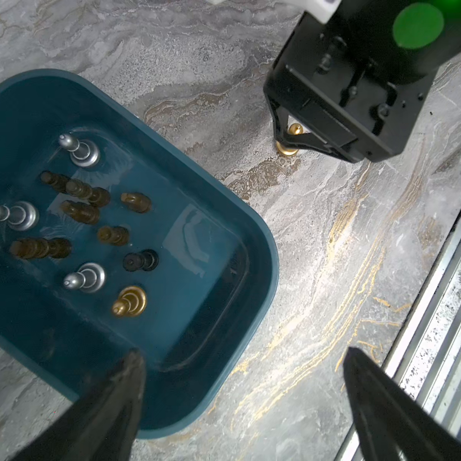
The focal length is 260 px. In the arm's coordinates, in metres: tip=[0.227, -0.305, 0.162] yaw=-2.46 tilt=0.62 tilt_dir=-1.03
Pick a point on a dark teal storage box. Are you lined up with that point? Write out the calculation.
Dark teal storage box: pixel (209, 287)
Going straight down, the gripper lands at: (231, 302)
Gap right in the picture: about -0.020 m
Gap up in the picture: about 0.012 m
Picture right, in the arm's axes = (cos(yaw), sin(yaw)) = (cos(-2.46), sin(-2.46)) = (-0.777, -0.630)
Picture up, in the arm's axes = (-sin(yaw), cos(yaw)) = (0.630, -0.777)
Move = gap right * picture right + gap up * picture up = -0.020 * (-0.777, -0.630) + 0.012 * (0.630, -0.777) = (0.023, 0.003) m
New position = tip + move = (0.227, -0.305) + (0.023, 0.003) = (0.250, -0.302) m
Length of the move = sqrt(0.023^2 + 0.003^2) = 0.023 m
Lined up (within 0.02 m)? 0.023 >= 0.02, so no
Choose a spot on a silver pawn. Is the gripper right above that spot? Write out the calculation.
Silver pawn: pixel (81, 148)
Going straight down, the gripper lands at: (231, 302)
Gap right in the picture: about -0.132 m
Gap up in the picture: about 0.126 m
Picture right, in the arm's axes = (cos(yaw), sin(yaw)) = (cos(-2.46), sin(-2.46)) = (-0.777, -0.630)
Picture up, in the arm's axes = (-sin(yaw), cos(yaw)) = (0.630, -0.777)
Move = gap right * picture right + gap up * picture up = -0.132 * (-0.777, -0.630) + 0.126 * (0.630, -0.777) = (0.182, -0.015) m
New position = tip + move = (0.227, -0.305) + (0.182, -0.015) = (0.409, -0.320) m
Length of the move = sqrt(0.182^2 + (-0.015)^2) = 0.183 m
Lined up (within 0.02 m)? 0.183 >= 0.02, so no
